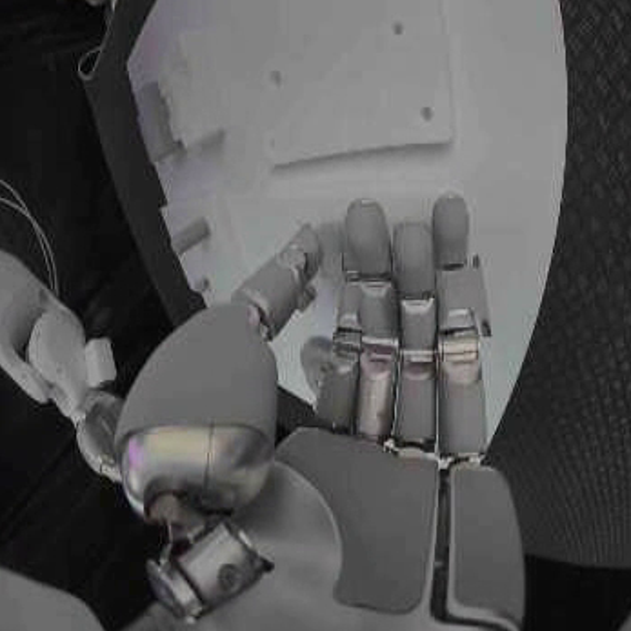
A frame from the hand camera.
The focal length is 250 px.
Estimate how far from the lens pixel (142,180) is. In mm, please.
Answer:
319 mm
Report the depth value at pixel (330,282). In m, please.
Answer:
0.175 m
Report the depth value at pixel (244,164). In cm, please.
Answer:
16.5 cm
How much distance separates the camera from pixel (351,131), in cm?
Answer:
10.5 cm
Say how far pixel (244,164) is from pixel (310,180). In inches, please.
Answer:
2.3 in
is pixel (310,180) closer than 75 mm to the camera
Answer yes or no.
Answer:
no
